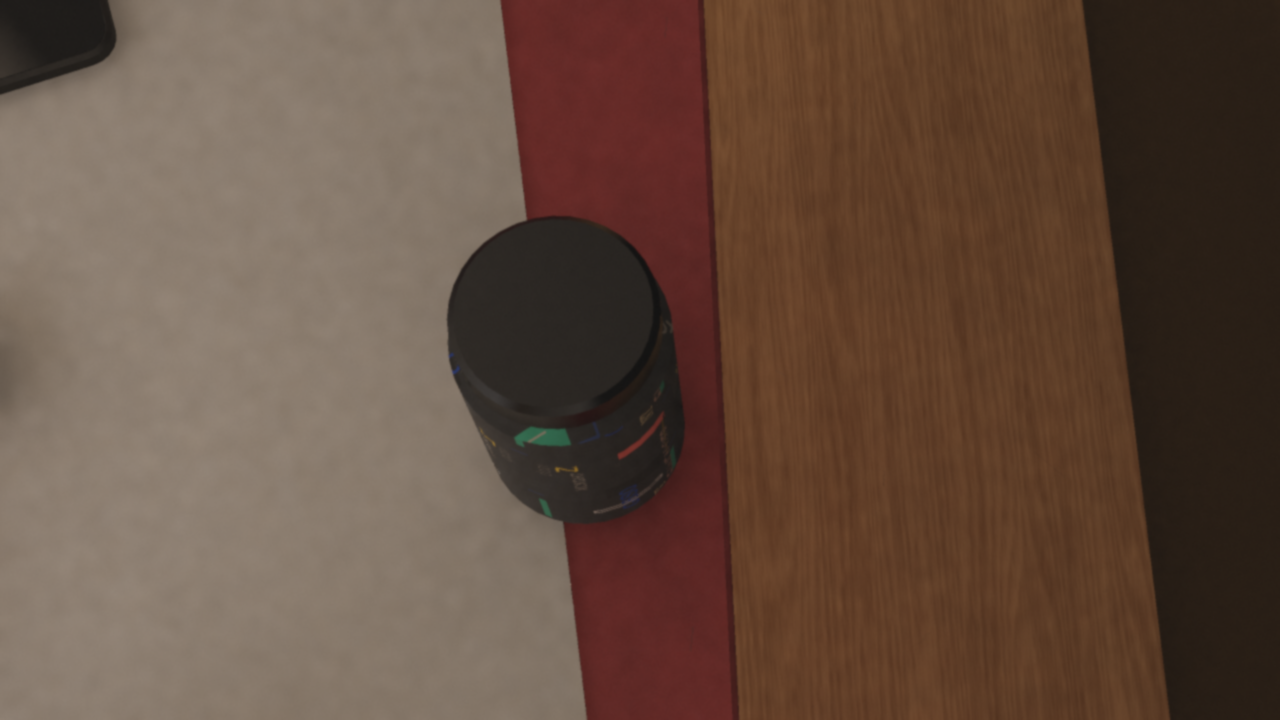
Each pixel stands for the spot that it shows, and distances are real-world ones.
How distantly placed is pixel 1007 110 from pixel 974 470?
0.27 meters

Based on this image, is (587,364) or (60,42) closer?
(587,364)

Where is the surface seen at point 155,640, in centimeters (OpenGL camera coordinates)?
(-15.2, -8.8, -62.1)

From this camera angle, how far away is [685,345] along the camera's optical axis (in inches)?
25.37

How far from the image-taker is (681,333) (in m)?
0.65

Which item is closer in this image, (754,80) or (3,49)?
(3,49)

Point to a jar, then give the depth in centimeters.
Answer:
(568,367), 52.5 centimeters

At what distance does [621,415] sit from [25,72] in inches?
10.90

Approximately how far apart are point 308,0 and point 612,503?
0.22 meters

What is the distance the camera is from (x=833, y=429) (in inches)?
53.05

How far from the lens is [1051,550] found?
131.1cm

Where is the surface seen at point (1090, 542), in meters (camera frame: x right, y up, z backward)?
(0.299, -0.121, -1.311)

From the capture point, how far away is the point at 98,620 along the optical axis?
0.62 m

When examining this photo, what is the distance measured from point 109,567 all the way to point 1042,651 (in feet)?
2.62

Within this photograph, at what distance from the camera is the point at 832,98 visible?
1431 millimetres

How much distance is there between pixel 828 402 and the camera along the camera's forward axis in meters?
1.35

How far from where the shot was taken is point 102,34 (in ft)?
2.25

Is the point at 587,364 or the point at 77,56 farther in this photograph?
the point at 77,56
